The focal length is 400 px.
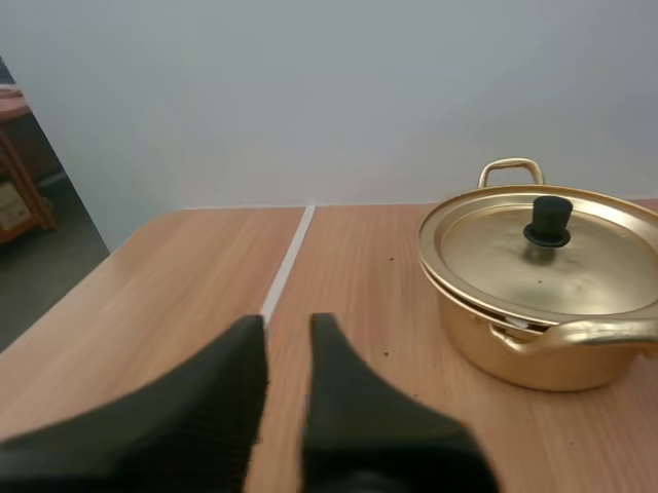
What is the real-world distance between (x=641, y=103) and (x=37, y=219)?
262.5 cm

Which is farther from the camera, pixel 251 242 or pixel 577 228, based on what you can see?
pixel 251 242

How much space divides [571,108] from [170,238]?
458 mm

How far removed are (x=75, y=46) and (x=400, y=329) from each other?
46.7cm

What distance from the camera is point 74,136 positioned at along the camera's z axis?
0.509m

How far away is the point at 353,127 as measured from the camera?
17.65 inches

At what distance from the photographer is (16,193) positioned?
204.1cm

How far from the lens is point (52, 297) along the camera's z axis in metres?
1.667

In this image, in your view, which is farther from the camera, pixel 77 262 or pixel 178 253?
pixel 77 262

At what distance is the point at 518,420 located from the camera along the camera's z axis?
0.766ft

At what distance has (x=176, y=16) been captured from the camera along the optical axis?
41.1 cm

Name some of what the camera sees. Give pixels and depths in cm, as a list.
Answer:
- pot [535, 309]: 20.8 cm

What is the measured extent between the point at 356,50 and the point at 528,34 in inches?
6.46

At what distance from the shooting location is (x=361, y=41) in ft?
1.308

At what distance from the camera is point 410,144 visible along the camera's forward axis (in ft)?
1.466

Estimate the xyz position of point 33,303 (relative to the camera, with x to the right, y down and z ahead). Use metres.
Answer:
(-1.256, 0.242, 1.641)

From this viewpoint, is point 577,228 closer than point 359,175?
Yes

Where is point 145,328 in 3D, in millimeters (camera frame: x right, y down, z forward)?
(-162, 71, 338)
